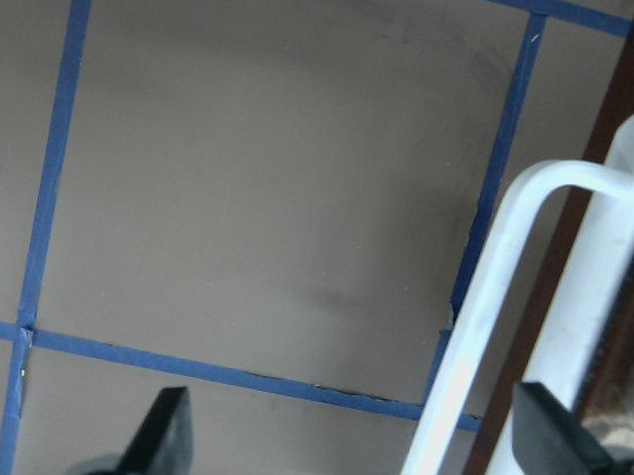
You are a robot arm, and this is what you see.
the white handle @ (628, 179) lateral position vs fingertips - right by 8.2 cm
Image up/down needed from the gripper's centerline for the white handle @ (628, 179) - up
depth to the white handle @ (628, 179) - 15.5 cm
